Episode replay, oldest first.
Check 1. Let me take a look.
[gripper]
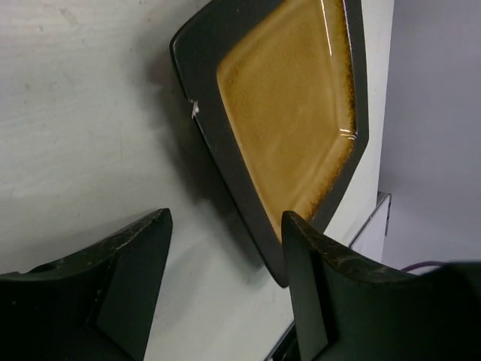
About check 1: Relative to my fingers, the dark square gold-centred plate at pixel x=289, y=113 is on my right.
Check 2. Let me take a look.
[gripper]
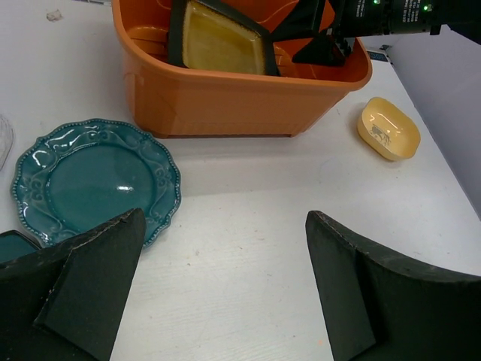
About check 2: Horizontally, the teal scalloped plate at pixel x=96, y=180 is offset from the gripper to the left.
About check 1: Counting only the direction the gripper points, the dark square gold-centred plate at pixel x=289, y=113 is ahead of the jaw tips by 97 mm.
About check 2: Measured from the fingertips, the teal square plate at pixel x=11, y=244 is 304 mm away.
